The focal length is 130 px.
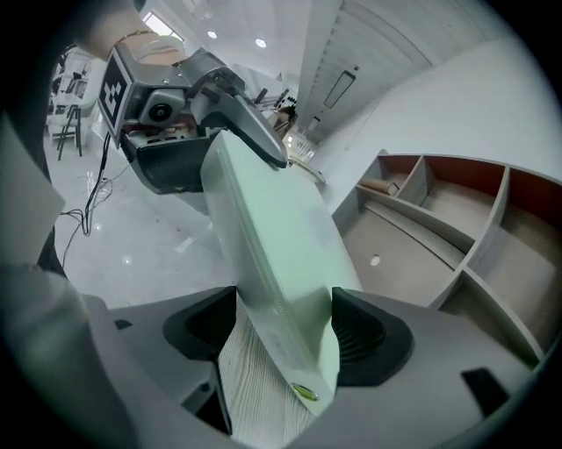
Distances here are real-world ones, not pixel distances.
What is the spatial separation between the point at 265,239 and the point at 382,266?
55.5cm

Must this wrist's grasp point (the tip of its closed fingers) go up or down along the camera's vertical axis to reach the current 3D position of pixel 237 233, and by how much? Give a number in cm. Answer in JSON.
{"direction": "up", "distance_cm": 4.8}

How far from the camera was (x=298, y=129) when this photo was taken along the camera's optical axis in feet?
13.449

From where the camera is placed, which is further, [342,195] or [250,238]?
[342,195]

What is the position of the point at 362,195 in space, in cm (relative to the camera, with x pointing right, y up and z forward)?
(44.8, 16.7, 67.1)

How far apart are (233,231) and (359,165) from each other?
1280 mm

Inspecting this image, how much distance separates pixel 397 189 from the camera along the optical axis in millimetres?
393

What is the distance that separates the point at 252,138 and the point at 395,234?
595 millimetres

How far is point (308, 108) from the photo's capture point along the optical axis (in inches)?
117.21

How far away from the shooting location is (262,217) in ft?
0.250

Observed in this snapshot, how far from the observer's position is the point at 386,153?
1.869ft

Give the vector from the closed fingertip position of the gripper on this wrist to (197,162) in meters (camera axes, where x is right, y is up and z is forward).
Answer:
(-0.080, 0.117, 0.009)

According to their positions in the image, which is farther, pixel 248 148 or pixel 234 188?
pixel 248 148

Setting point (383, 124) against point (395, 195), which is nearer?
point (395, 195)

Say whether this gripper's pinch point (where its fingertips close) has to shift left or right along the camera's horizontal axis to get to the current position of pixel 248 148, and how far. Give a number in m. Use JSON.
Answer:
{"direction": "left", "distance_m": 0.022}

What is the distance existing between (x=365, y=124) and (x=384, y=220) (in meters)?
1.609

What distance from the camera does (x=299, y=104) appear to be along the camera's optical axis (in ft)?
9.908

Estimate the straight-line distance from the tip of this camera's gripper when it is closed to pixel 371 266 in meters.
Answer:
0.541

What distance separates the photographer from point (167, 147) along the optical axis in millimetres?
88

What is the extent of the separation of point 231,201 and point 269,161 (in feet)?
0.222

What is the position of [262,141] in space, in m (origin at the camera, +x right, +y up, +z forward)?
(-0.016, 0.071, 0.102)

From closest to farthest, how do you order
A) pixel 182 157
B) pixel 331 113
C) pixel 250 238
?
pixel 250 238 → pixel 182 157 → pixel 331 113

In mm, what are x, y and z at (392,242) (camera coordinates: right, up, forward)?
(436, -69, 433)

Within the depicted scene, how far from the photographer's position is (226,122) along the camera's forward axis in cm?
9.4

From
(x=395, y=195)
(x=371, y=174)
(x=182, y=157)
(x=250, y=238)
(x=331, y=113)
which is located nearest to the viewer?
(x=250, y=238)

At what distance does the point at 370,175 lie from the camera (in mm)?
627

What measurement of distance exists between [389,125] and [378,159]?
68.6 centimetres
